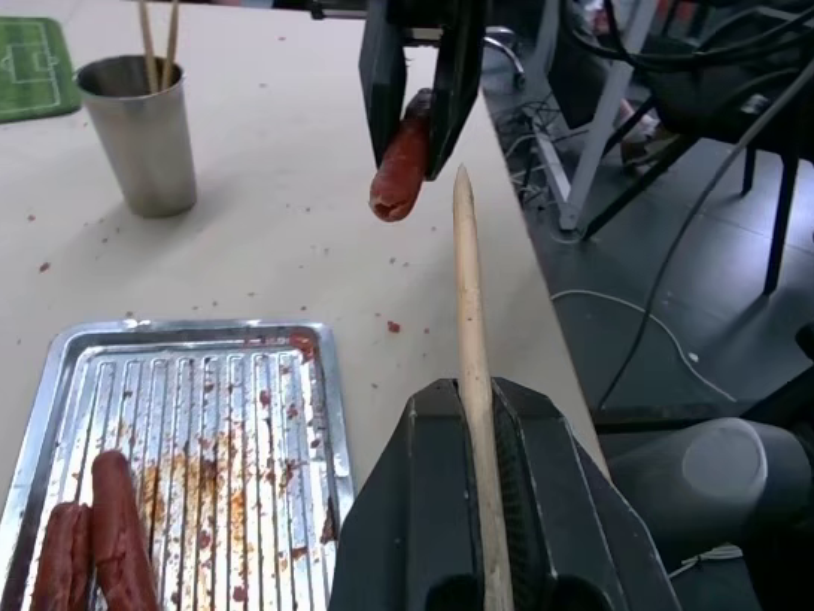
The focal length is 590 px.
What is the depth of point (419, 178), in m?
0.20
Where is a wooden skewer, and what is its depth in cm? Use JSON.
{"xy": [465, 373], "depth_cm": 9.5}
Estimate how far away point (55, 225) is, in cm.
37.6
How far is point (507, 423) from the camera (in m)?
0.08
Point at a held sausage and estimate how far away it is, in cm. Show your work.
Position in the image: (398, 157)
Endpoints: (388, 148), (427, 163)
Apparent size = √((427 − 388)² + (163 − 148)²) = 42 px
Real size ≈ 1.4 cm
Depth = focal length × real size ÷ apparent size = 590 × 1.4 ÷ 42 = 19.7 cm
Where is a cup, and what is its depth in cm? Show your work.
Position in the image: (139, 134)
Endpoints: (127, 56), (146, 216)
Apparent size = √((146 − 127)² + (216 − 56)²) = 161 px
Real size ≈ 10.1 cm
Depth = focal length × real size ÷ apparent size = 590 × 10.1 ÷ 161 = 37.0 cm
